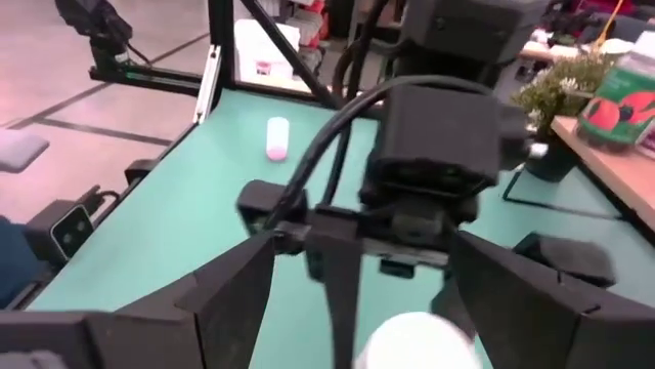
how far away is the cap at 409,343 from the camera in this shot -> ~9.2 cm
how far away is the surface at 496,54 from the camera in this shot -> ~16.2 cm
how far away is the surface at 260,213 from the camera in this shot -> ~17.1 cm
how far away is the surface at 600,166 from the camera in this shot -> ~34.6 cm
